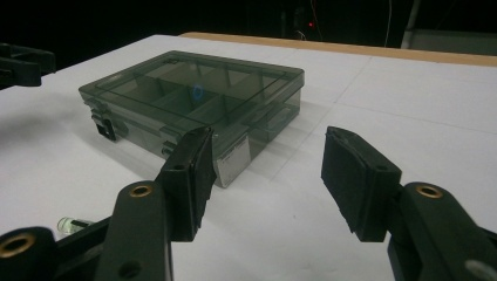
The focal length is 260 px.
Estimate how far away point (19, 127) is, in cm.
31.3
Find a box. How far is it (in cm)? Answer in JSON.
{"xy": [183, 91], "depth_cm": 25.4}
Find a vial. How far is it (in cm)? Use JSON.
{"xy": [69, 225], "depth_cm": 17.4}
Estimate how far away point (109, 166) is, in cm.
23.2
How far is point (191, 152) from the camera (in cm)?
8.3
